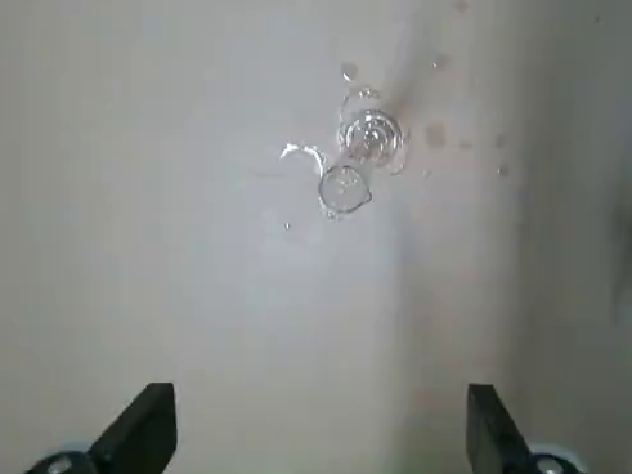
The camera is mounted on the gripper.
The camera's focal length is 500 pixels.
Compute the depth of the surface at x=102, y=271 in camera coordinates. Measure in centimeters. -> 64.0 centimeters from the camera.
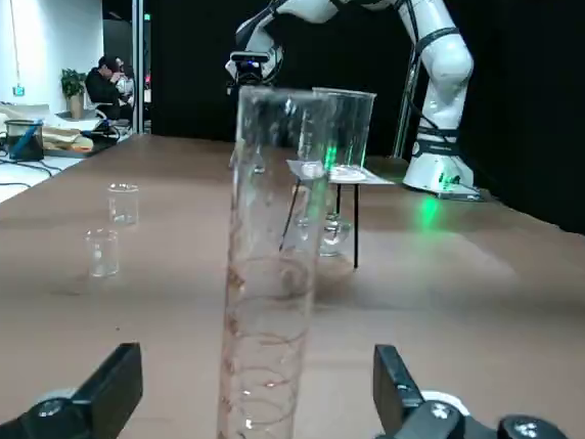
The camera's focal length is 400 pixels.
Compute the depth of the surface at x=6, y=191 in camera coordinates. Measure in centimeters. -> 75.4 centimeters from the camera.
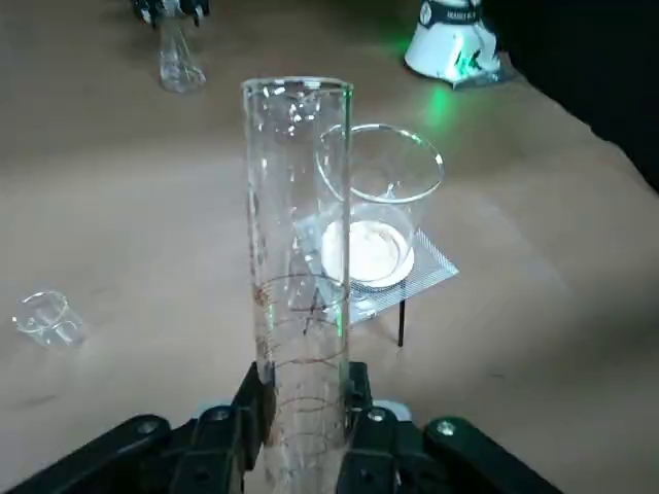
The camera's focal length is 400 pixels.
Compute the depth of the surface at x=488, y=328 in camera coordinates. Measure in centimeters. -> 50.7 centimeters from the camera.
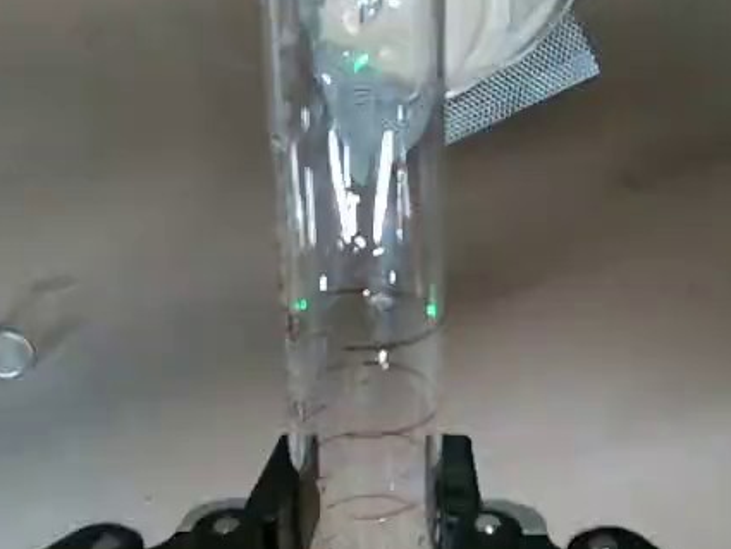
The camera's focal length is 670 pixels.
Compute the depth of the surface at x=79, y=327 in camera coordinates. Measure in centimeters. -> 45.7 centimeters from the camera.
